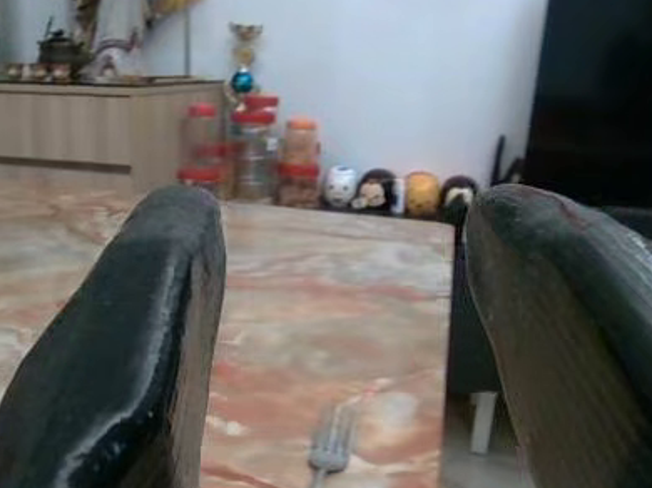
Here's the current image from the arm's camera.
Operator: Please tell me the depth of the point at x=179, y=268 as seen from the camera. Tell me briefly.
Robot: About 6.7 centimeters from the camera.
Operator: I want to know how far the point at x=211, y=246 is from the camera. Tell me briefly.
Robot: 7.8 centimeters or so.
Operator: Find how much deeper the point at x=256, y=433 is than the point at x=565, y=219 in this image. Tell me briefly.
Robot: Depth difference is 32.3 centimeters.
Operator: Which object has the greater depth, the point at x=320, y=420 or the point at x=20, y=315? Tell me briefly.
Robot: The point at x=20, y=315, by depth.
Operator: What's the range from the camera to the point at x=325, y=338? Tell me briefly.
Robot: Estimated at 55.2 centimeters.
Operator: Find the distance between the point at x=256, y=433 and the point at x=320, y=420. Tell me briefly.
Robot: Roughly 4.4 centimeters in a straight line.
